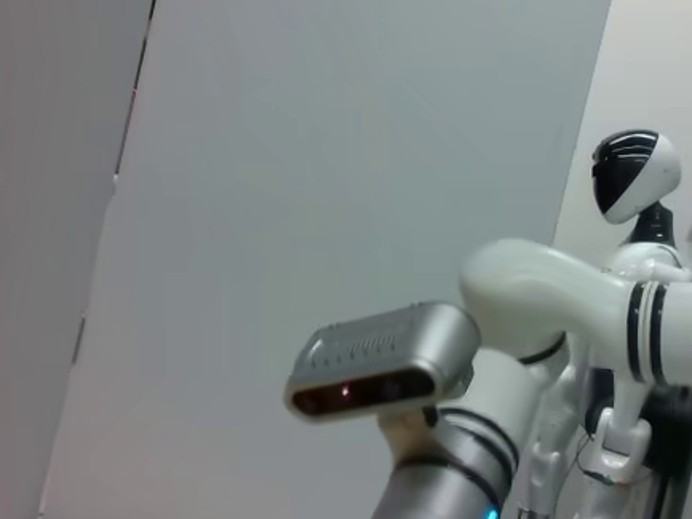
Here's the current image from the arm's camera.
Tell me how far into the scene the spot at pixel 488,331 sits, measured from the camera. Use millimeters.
534 millimeters
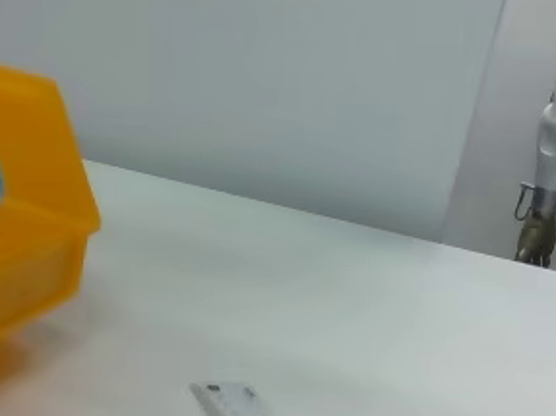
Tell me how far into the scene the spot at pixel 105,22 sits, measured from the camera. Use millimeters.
893 millimeters
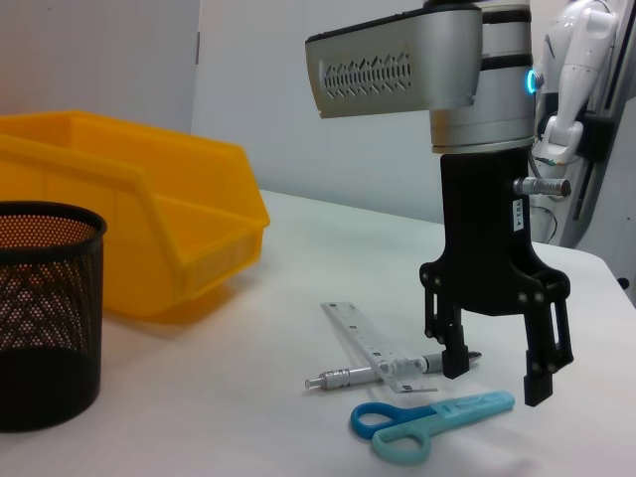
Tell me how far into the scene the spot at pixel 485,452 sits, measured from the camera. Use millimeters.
362 millimeters
